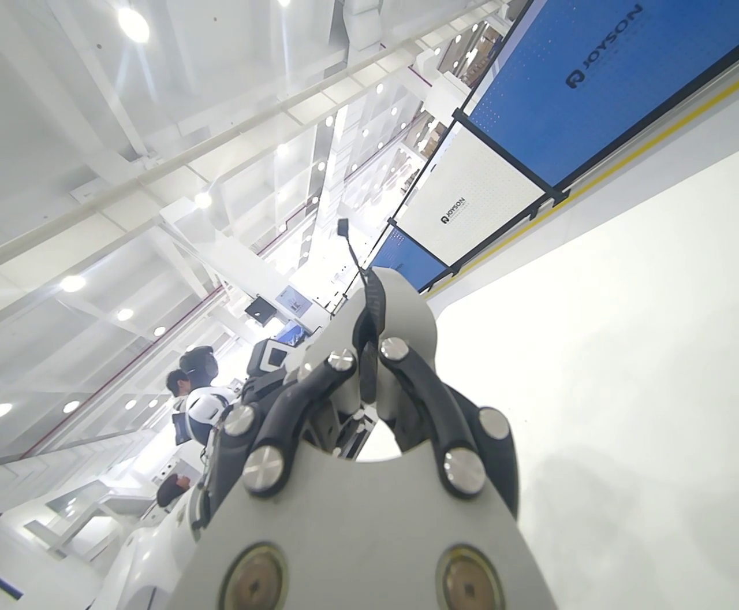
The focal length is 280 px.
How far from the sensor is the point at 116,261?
5354 mm

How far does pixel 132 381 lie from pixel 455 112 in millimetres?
9077

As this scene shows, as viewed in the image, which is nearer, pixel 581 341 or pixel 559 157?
pixel 581 341

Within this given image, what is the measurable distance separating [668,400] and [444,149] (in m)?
2.605

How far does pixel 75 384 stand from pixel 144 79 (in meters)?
6.599

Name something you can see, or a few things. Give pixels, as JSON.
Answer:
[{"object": "tie", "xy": [349, 249]}]

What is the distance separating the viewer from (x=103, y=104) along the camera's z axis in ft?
13.807

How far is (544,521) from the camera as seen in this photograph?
195mm

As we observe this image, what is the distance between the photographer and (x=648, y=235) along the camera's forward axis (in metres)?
0.292

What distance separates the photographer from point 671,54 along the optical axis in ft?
4.578

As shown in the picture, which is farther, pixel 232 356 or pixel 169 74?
pixel 232 356

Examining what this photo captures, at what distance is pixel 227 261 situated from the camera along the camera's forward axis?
18.882ft

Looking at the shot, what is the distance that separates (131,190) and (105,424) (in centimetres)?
619.8

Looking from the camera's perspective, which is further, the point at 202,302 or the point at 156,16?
the point at 202,302

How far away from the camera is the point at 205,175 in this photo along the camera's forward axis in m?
5.508

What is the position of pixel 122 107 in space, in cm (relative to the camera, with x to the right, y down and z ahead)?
(-435.3, -319.8, 441.1)

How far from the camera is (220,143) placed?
5.799m

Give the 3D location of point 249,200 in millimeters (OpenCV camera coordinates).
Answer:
(-3397, -2506, 7052)
